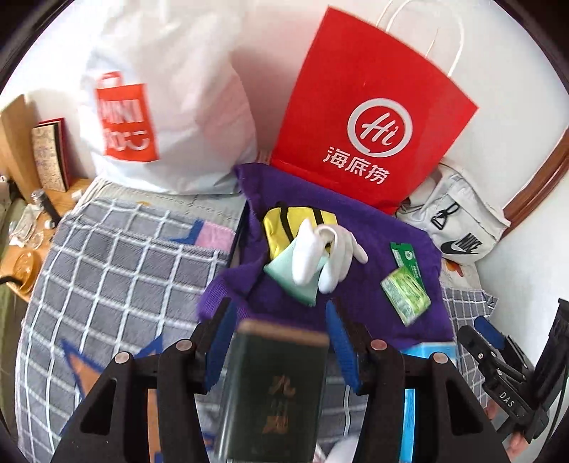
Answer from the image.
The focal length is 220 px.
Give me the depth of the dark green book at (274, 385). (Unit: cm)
Approx. 13.9 centimetres
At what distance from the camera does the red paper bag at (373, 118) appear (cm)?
Approx. 20.9 centimetres
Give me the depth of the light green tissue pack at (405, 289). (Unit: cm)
Approx. 26.0 centimetres
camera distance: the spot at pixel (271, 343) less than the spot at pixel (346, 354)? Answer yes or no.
No
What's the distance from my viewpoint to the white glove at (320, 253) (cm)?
Approx. 19.0 centimetres
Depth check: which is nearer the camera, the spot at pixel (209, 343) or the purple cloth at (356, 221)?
The spot at pixel (209, 343)
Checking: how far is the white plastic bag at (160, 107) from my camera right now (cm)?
Approx. 13.4 centimetres
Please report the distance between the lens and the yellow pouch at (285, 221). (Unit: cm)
Approx. 26.5 centimetres
